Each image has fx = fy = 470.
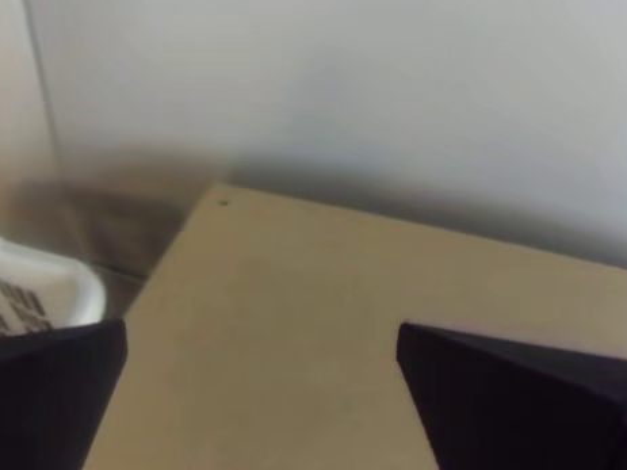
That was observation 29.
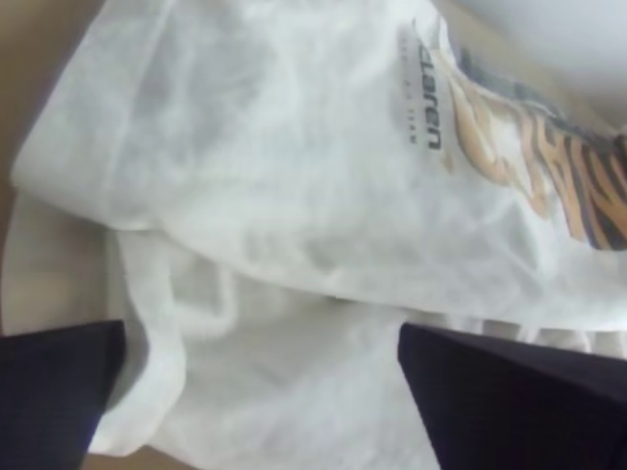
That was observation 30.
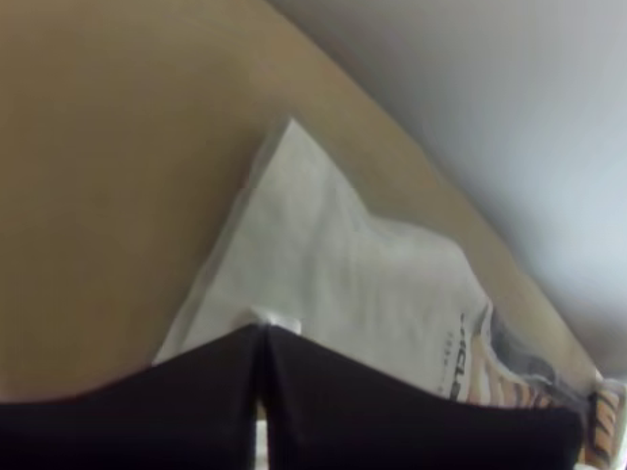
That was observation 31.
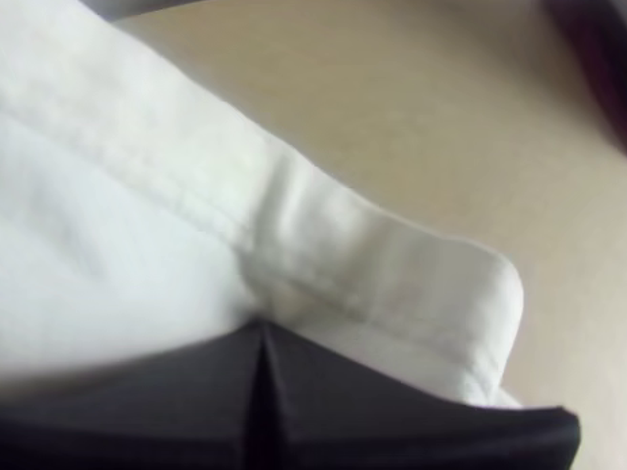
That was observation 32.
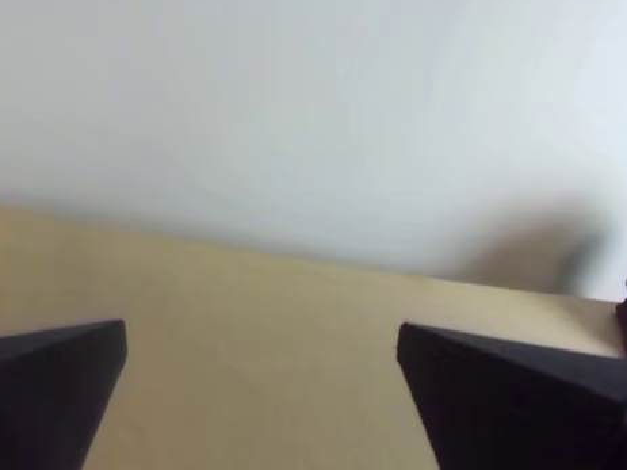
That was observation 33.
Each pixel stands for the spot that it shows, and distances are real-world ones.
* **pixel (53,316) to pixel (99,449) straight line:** 15.6 centimeters.
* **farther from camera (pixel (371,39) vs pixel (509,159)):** Pixel (509,159).
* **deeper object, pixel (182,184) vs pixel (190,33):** Pixel (182,184).
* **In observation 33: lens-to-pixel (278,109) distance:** 62.3 centimeters.
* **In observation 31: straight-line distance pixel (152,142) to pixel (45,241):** 6.9 centimeters.
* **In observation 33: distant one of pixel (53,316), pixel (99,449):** Pixel (53,316).
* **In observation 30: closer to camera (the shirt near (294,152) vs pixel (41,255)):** Pixel (41,255).
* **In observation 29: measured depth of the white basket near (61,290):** 36.6 centimeters.
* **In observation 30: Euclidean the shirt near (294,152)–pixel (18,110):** 11.0 centimeters.
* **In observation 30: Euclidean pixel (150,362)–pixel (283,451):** 6.8 centimeters.
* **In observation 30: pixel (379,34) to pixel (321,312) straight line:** 15.1 centimeters.
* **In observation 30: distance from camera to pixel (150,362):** 10.3 centimeters.
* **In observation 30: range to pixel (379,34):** 23.2 centimeters.
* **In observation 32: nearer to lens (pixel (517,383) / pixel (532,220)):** Pixel (517,383).
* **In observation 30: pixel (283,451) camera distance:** 14.7 centimeters.
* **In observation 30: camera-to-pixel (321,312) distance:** 17.3 centimeters.
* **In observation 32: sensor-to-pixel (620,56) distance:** 26.3 centimeters.
